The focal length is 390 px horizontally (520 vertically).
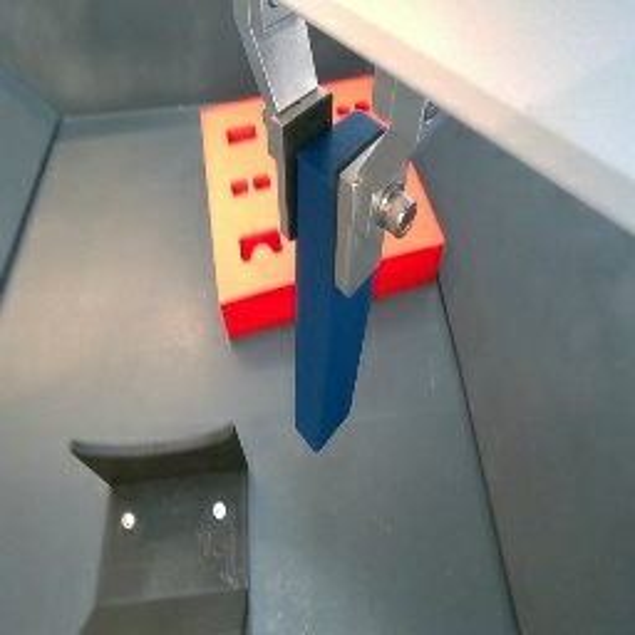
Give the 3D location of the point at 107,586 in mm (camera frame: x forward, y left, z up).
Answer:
(302, 160, -159)

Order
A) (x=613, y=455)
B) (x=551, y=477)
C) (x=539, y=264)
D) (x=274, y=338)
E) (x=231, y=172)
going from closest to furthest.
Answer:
(x=613, y=455)
(x=551, y=477)
(x=539, y=264)
(x=274, y=338)
(x=231, y=172)

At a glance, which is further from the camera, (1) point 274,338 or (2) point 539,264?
(1) point 274,338

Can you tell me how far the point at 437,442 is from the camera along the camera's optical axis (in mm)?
356

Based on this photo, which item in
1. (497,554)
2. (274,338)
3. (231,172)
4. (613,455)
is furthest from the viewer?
(231,172)

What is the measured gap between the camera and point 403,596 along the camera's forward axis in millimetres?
304

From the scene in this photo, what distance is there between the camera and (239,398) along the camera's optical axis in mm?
376

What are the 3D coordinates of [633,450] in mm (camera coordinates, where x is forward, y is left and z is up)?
(260, -219, -68)

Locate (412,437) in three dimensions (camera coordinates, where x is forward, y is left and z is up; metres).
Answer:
(0.358, -0.095, -0.084)

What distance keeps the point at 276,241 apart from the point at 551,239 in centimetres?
25.8

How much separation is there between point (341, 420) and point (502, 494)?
17.0 cm

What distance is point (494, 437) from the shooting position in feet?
1.100

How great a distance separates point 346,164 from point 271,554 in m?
0.267

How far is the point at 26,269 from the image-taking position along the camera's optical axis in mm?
446

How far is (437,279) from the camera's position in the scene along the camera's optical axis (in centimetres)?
43.2

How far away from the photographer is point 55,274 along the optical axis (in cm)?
44.2

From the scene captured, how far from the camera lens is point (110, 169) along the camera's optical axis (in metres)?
0.514

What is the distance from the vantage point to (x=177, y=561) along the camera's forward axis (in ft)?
1.015

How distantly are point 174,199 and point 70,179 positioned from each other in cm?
14.8

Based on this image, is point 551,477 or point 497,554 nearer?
point 551,477

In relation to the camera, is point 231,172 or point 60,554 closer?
point 60,554

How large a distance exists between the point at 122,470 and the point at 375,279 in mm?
267

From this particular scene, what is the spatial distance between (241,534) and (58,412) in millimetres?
205
